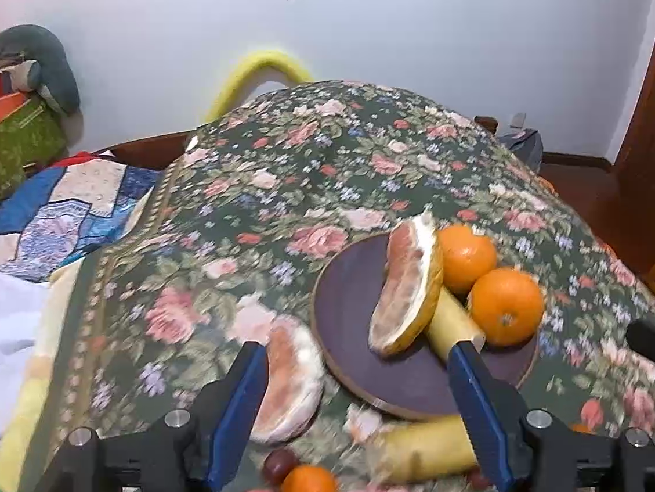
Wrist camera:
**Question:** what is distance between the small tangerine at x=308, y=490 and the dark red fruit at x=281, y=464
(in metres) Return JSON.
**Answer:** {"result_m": 0.029}

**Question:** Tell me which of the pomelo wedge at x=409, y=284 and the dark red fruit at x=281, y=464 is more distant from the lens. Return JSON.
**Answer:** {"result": "pomelo wedge"}

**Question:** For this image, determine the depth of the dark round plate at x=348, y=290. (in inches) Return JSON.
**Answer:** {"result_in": 12.1}

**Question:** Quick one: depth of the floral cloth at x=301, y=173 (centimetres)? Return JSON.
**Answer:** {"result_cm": 47.5}

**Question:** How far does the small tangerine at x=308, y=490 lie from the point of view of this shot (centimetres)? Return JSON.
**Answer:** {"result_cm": 16.6}

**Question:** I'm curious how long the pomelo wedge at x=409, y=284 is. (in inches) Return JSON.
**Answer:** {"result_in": 4.5}

